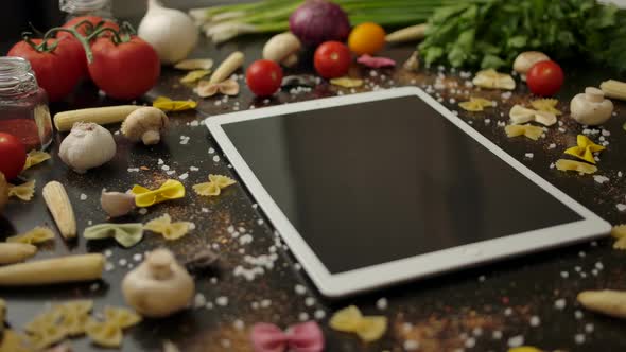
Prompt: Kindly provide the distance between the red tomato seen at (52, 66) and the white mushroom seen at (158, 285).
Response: 26.3cm.

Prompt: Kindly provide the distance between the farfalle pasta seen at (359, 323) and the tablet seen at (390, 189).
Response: 12.3cm.

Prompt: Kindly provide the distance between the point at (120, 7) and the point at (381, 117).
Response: 35.1cm.

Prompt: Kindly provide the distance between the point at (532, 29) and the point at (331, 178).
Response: 26.2cm.

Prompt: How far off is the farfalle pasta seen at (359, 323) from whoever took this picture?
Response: 59.3cm.

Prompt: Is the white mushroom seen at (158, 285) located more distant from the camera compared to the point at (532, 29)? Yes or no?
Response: No.

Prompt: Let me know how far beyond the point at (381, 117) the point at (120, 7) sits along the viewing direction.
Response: 25.0cm.

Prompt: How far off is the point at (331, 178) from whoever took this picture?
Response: 70.5cm.

